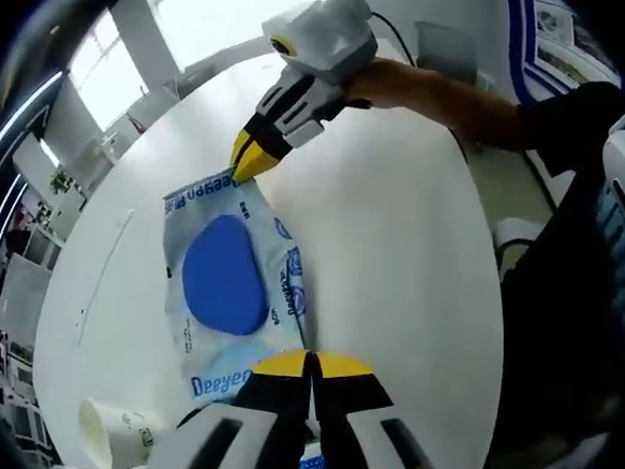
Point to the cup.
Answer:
(113, 435)

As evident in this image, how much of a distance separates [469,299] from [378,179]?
0.523ft

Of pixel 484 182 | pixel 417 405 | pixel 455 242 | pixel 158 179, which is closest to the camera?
pixel 417 405

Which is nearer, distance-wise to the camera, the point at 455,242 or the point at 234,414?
the point at 234,414

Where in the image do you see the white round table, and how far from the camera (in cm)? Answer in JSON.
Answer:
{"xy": [406, 244], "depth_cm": 19.2}

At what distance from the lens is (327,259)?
0.664 feet

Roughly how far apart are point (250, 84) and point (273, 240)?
747mm

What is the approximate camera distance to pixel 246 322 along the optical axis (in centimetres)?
16.9

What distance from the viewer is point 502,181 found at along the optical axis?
1.097m

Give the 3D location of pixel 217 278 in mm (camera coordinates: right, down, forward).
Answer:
(-89, 40, 196)

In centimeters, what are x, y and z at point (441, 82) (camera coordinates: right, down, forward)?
(13.8, -16.9, 17.6)

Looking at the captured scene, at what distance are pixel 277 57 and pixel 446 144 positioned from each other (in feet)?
3.956

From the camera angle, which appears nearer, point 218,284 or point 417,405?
point 417,405

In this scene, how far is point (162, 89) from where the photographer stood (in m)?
1.324

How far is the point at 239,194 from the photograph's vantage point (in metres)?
0.232

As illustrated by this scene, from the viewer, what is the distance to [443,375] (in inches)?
4.84

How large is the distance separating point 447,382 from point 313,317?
121mm

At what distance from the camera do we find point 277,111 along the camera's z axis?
0.205m

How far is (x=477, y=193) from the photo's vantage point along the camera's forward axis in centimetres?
20.5
